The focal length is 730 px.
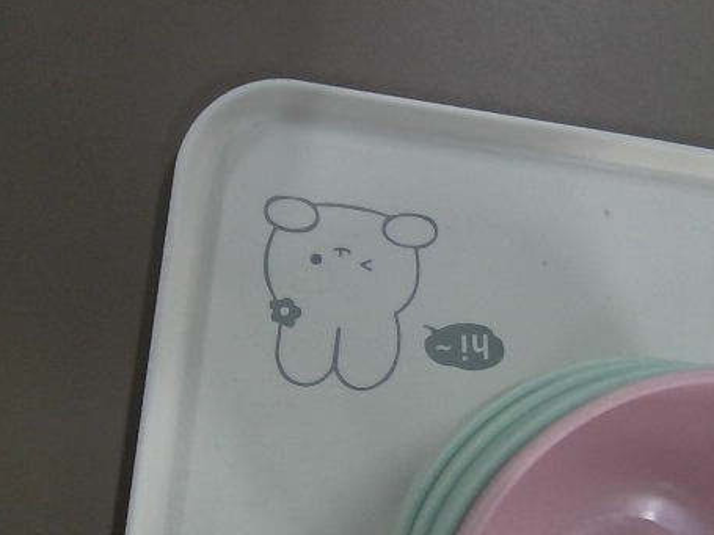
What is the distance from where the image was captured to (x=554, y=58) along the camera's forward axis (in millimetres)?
265

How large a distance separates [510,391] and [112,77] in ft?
0.555

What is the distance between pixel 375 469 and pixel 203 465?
57 mm

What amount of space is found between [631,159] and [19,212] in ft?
0.686

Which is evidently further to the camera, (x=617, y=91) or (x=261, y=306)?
(x=617, y=91)

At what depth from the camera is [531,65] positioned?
10.40 inches

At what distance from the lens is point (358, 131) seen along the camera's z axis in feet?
0.828

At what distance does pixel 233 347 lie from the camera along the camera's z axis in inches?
9.49

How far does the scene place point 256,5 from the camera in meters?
0.254

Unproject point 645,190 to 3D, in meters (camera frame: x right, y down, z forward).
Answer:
(0.105, -0.028, 0.264)

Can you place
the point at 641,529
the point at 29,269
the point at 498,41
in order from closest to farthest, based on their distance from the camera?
the point at 641,529 < the point at 29,269 < the point at 498,41

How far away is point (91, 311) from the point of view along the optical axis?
0.780 ft

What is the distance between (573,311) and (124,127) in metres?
0.165

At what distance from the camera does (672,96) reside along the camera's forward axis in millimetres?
270

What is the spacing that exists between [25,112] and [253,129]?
73 millimetres

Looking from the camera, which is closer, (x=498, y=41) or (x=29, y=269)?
(x=29, y=269)

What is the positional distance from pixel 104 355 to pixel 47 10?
115 mm

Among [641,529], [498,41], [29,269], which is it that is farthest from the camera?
[498,41]

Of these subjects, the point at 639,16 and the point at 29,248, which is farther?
the point at 639,16

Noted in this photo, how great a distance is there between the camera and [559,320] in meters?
0.256

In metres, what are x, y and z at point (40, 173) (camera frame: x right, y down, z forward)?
(-0.102, -0.030, 0.240)

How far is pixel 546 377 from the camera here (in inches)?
9.86

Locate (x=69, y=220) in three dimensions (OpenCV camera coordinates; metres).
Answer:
(-0.093, -0.015, 0.240)
